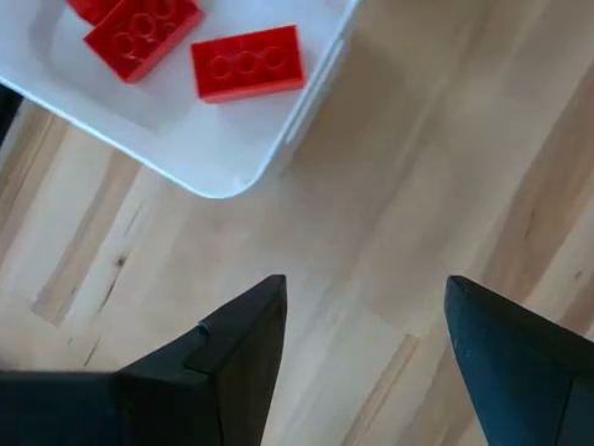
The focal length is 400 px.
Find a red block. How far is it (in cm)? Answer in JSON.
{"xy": [249, 63], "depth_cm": 23.7}
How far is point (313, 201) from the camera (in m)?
0.26
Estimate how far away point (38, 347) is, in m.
0.28
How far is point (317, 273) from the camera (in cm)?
26.4
